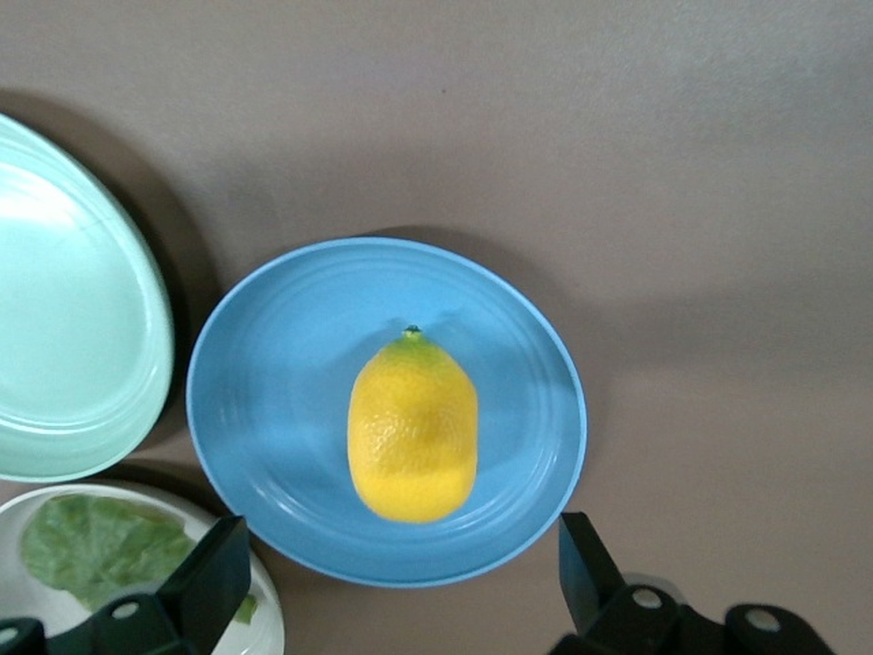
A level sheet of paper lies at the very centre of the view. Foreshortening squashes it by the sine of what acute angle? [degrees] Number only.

68

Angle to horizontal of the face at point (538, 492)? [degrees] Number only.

25

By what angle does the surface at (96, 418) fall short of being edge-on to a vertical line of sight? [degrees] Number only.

74

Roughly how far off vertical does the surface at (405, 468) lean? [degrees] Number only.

80

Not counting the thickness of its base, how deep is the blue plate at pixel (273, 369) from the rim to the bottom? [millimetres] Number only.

16

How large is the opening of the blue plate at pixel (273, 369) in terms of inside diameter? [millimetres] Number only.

192

